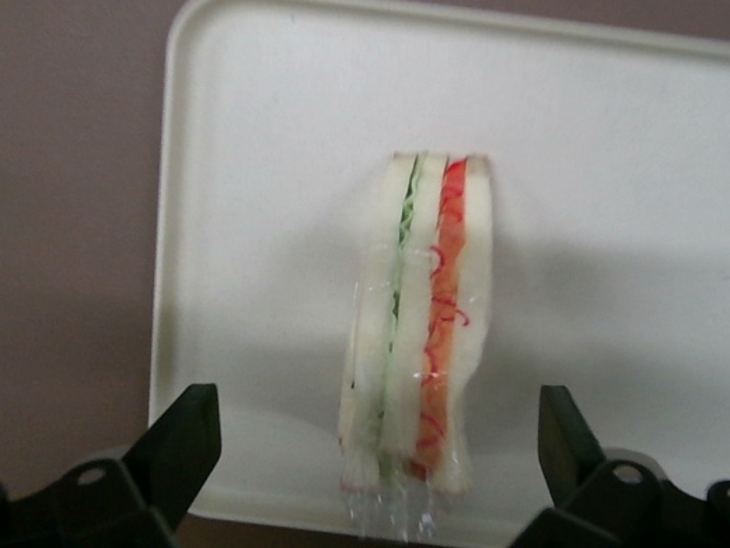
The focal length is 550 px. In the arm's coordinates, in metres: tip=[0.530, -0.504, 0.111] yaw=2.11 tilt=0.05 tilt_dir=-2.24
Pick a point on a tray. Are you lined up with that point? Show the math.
Tray: at (673, 154)
Spot straight below the gripper: (392, 351)
Error right in the picture ≈ 0.131 m
Error up in the picture ≈ 0.069 m
Picture right, in the arm's axes = (cos(yaw), sin(yaw)) = (cos(2.11), sin(2.11)) = (-0.513, 0.858)
Picture up, in the arm's axes = (-sin(yaw), cos(yaw)) = (-0.858, -0.513)
Move = error right * picture right + error up * picture up = 0.131 * (-0.513, 0.858) + 0.069 * (-0.858, -0.513) = (-0.126, 0.077) m
Goal = tip + move = (0.530, -0.504) + (-0.126, 0.077) = (0.404, -0.427) m
Length of the move = sqrt((-0.126)^2 + 0.077^2) = 0.148 m
Lined up (within 0.02 m)? 0.148 >= 0.02, so no
